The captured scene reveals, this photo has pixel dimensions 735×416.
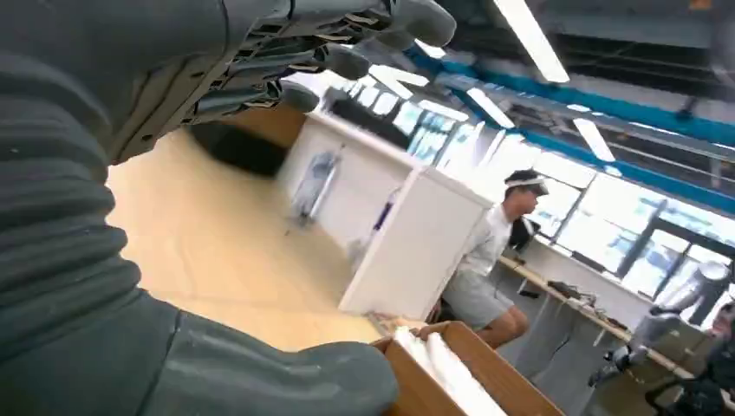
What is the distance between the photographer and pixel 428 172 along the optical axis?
479 mm

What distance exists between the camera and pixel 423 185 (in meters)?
0.485
